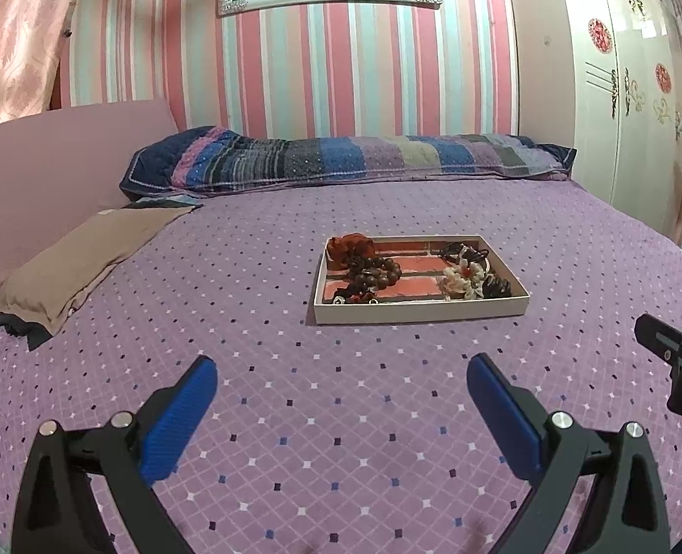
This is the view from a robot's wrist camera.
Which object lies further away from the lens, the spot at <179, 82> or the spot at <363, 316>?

the spot at <179, 82>

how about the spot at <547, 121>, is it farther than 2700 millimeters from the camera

no

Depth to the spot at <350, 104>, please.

approx. 1634 millimeters

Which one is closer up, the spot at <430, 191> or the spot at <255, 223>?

the spot at <255, 223>

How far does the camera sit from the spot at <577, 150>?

approx. 1160 millimeters

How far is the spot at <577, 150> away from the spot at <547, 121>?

approx. 299 millimeters

